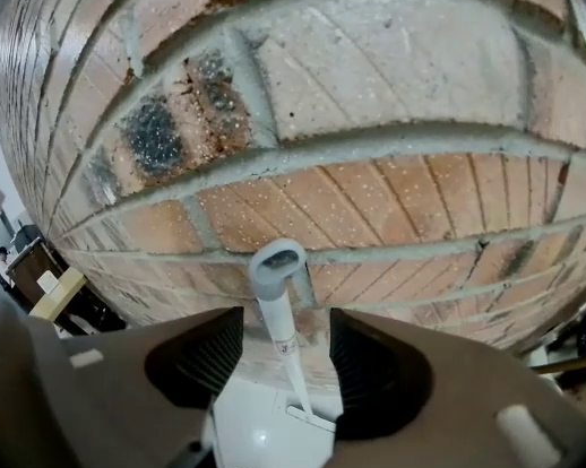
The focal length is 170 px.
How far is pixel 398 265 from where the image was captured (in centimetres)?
9.6

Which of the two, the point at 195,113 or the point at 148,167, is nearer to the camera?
the point at 195,113

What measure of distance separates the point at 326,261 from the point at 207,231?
0.081m

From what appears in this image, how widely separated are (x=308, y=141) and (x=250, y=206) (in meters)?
0.045

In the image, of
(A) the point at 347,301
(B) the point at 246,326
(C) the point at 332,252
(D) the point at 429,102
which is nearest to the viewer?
(D) the point at 429,102

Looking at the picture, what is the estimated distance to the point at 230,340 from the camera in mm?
81

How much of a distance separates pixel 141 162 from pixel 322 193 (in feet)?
0.369

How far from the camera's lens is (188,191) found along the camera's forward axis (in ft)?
0.295

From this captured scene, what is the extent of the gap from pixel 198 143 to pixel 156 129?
29 mm

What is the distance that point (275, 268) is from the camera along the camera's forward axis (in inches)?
4.39

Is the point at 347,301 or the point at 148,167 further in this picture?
the point at 347,301

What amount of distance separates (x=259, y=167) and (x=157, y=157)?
64 mm

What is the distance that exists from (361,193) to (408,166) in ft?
0.078

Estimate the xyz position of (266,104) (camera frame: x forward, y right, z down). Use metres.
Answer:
(0.056, -0.010, -0.051)

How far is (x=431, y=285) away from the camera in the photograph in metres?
0.103

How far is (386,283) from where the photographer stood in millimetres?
108

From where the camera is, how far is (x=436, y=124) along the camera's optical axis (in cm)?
4.8

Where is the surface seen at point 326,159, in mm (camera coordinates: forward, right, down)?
(67, 14, -31)

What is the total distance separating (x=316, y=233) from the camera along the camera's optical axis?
9.2 centimetres

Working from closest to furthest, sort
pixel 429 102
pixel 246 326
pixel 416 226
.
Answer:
pixel 429 102 < pixel 416 226 < pixel 246 326

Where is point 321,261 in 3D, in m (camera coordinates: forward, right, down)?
(0.106, 0.018, 0.017)

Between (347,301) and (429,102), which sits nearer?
(429,102)

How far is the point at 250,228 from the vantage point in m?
0.099
